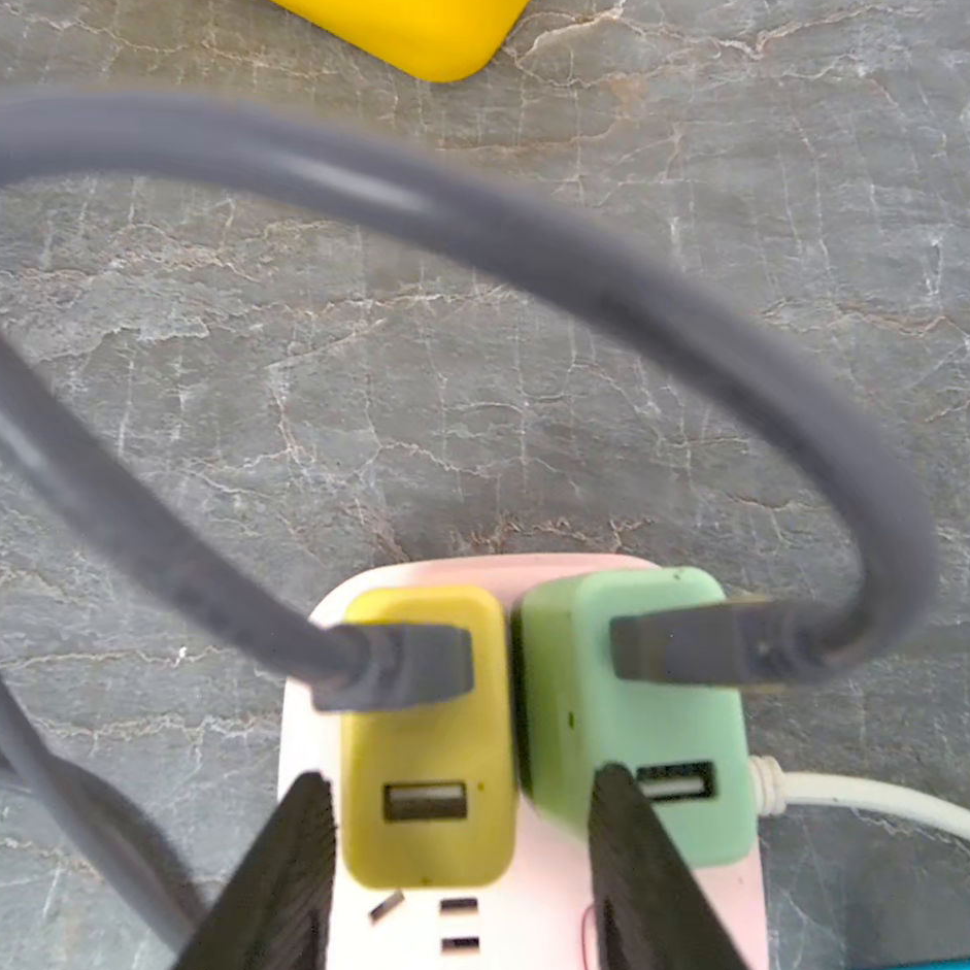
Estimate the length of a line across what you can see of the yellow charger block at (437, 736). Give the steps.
Physical size: about 2.5 cm
Opposite edges: (341, 739), (512, 735)
Apparent size = sqrt((512 - 341)^2 + (739 - 735)^2) = 171 px
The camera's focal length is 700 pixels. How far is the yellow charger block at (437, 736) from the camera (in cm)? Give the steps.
Distance from the camera = focal length * physical size / apparent size = 700 * 2.5 / 171 = 10.2 cm
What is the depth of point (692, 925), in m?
0.068
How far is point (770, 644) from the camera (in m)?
0.073
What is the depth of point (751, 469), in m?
0.190
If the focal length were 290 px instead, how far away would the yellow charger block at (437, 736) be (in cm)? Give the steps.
Distance from the camera = focal length * physical size / apparent size = 290 * 2.5 / 171 = 4.2 cm
